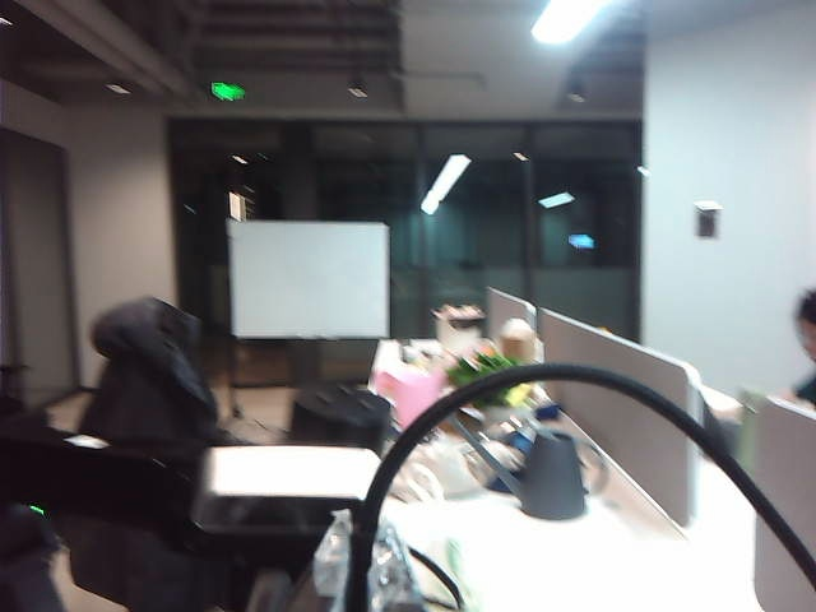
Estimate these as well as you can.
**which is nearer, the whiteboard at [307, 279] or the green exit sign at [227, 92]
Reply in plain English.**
I'd say the whiteboard.

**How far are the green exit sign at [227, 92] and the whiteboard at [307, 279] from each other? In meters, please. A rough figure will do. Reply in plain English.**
The distance is about 2.0 m.

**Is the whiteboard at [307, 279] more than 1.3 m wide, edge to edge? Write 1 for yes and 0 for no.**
0

